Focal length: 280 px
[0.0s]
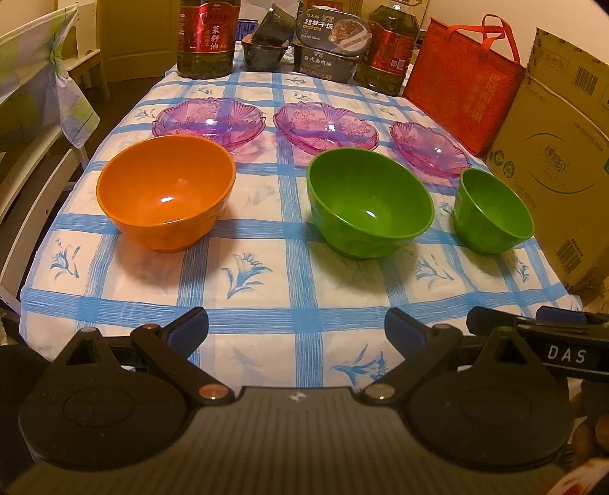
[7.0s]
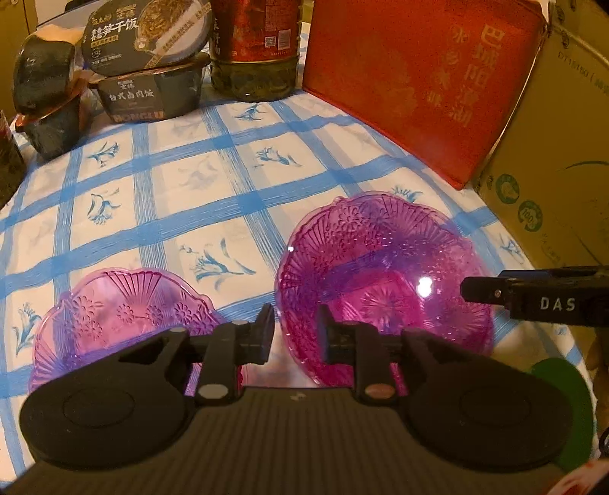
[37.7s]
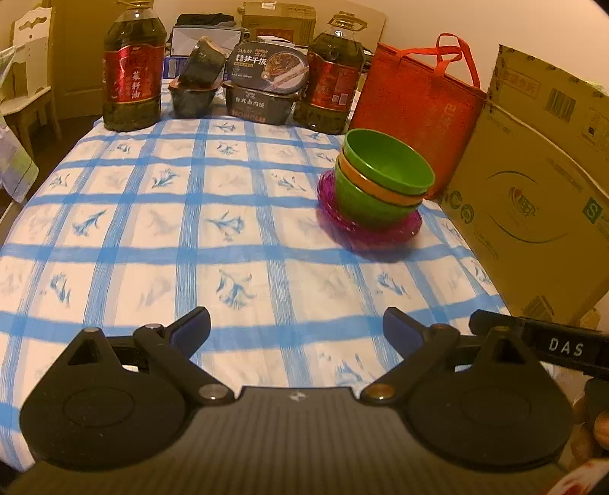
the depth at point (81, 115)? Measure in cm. 152.4 cm.
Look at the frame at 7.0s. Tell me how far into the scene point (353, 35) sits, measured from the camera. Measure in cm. 32.1 cm.
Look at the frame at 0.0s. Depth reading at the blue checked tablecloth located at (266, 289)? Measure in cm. 28.6 cm.
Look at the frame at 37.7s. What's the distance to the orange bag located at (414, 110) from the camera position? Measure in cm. 56.1 cm.
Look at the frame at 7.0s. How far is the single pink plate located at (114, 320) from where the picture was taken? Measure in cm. 19.7 cm.
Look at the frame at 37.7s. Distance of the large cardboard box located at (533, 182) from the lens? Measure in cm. 34.5 cm.
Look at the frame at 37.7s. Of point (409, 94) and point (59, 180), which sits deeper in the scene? Point (409, 94).
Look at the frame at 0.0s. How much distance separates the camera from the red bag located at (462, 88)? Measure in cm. 56.5 cm.
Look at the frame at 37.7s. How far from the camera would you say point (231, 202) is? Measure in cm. 43.9 cm.
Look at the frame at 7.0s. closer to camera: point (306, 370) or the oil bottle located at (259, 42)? Point (306, 370).
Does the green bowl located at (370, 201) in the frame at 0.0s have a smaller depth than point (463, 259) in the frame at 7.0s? No.
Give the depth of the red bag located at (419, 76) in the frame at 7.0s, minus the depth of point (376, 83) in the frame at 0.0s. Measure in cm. -43.6 cm.
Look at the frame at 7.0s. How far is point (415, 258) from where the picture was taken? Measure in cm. 24.1 cm.
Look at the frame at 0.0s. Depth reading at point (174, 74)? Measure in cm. 63.3 cm.
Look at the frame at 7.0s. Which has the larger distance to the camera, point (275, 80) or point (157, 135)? Point (275, 80).
